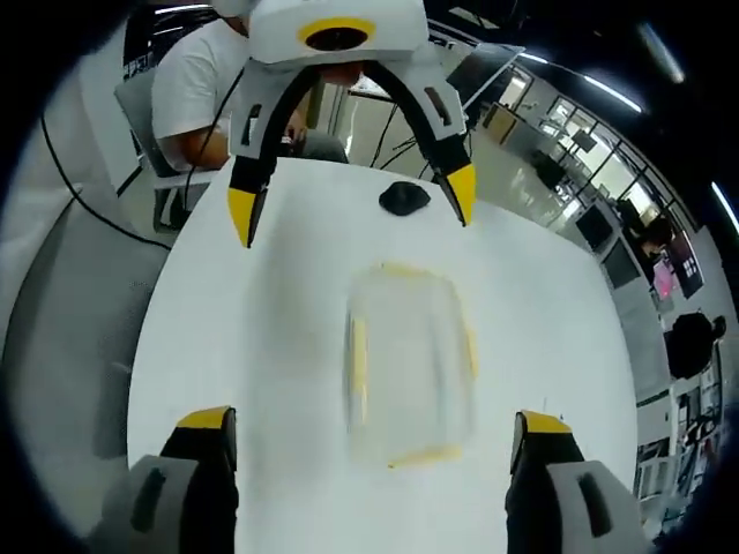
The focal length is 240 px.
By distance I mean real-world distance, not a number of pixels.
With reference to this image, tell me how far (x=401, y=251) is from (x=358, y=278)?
87 millimetres

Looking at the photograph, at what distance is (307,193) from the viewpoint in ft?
1.214

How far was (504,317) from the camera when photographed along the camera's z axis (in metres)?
0.347

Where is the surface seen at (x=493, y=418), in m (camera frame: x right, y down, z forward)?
(0.162, 0.165, 0.261)

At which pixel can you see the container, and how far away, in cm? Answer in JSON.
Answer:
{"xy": [410, 364], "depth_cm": 27.3}

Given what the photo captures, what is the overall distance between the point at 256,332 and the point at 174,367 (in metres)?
0.111

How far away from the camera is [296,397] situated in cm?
22.3

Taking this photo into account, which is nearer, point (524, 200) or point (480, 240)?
point (480, 240)

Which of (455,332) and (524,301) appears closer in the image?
(455,332)

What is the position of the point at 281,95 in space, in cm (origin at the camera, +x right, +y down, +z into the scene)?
(-5.1, -11.2, 9.6)

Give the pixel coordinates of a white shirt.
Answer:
(202, 75)

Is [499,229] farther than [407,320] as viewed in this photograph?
Yes

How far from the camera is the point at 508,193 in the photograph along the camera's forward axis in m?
2.280

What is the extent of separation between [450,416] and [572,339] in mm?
356

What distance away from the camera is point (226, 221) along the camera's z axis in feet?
0.998

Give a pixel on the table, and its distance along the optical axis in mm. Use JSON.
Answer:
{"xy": [231, 346], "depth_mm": 229}

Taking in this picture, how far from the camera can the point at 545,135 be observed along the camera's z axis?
282.9 centimetres

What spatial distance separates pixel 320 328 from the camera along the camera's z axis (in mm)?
267

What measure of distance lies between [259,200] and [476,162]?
305.9cm

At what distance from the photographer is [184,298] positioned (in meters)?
0.235
